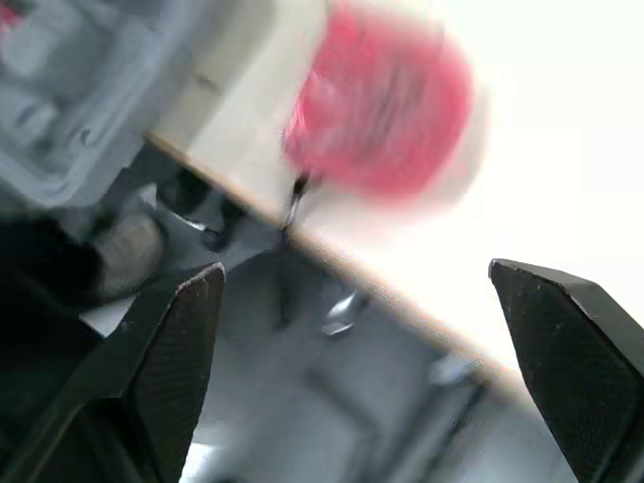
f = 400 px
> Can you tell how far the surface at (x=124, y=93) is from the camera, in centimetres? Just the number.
14
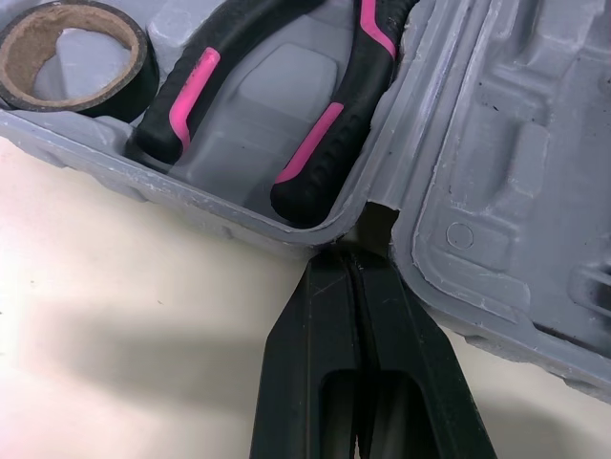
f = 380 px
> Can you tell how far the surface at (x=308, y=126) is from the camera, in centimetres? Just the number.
11
